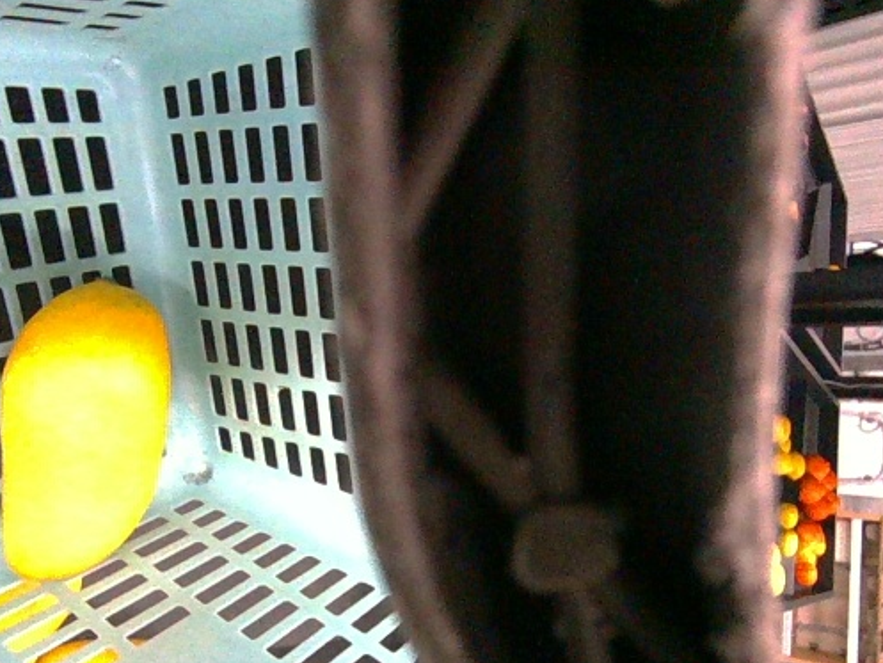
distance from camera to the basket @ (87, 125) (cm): 28
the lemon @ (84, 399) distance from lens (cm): 25
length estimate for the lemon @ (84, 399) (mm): 114
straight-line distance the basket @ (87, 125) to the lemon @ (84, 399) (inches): 5
